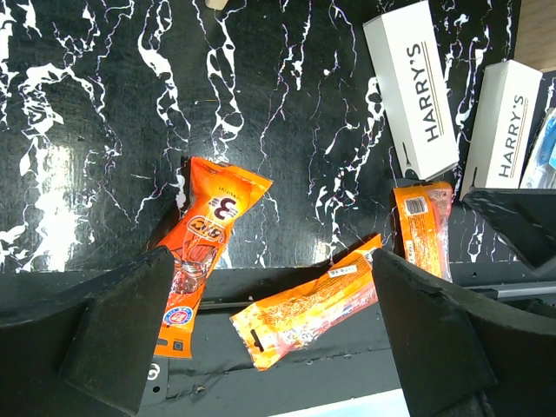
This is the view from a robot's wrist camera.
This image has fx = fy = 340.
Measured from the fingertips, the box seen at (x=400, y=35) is 275 mm away.
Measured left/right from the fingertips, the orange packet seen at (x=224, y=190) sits 43 mm left.
